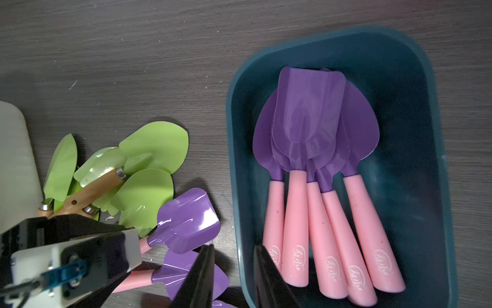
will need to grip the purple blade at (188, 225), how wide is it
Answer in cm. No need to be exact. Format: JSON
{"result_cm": 7}
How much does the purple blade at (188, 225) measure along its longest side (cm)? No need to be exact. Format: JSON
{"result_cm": 10}
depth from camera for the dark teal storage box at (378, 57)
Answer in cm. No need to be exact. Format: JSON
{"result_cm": 15}
